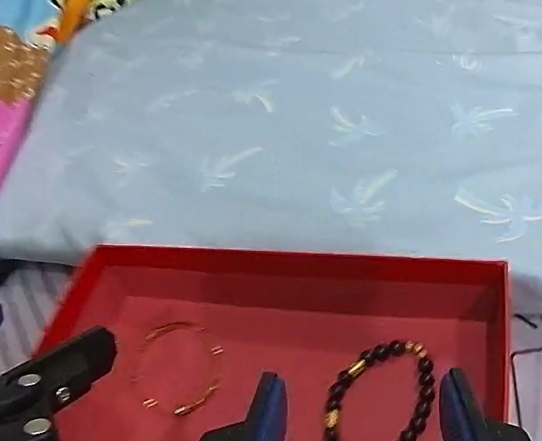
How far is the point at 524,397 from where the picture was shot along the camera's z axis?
20.4cm

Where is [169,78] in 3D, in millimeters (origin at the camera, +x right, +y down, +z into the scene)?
(-102, -138, 470)

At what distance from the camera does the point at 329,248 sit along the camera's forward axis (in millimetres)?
266

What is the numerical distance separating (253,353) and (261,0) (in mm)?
459

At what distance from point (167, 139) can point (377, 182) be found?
17.9cm

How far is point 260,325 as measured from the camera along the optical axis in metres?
0.280

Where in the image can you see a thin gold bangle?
(184, 371)

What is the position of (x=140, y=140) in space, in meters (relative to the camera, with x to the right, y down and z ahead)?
(-0.107, -0.066, 0.396)

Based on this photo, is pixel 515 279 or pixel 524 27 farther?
pixel 524 27

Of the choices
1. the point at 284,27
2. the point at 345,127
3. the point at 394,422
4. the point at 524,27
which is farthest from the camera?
the point at 284,27

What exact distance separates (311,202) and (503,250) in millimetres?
115

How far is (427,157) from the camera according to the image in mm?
295

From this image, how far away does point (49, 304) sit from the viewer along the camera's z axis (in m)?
0.350

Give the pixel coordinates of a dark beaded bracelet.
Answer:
(380,420)

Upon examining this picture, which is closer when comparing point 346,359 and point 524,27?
point 346,359

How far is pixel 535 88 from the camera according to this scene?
321 millimetres

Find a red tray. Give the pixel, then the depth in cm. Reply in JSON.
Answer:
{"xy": [295, 260], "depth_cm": 25.1}

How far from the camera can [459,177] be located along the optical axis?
27.7 cm

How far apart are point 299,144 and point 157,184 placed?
4.03 inches

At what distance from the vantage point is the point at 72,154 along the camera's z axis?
0.411 meters
